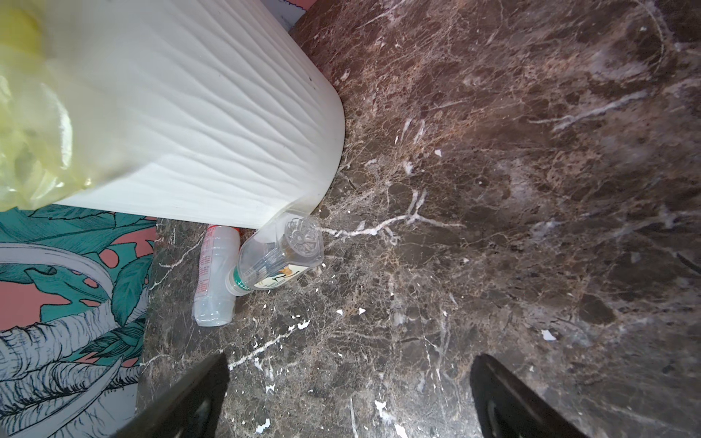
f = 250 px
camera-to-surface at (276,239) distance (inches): 10.0
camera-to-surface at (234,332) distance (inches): 14.9
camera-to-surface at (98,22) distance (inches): 4.9
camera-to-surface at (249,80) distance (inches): 7.7
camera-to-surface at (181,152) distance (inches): 7.1
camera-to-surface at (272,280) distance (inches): 11.4
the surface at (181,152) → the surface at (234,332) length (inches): 11.4
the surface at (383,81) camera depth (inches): 11.3
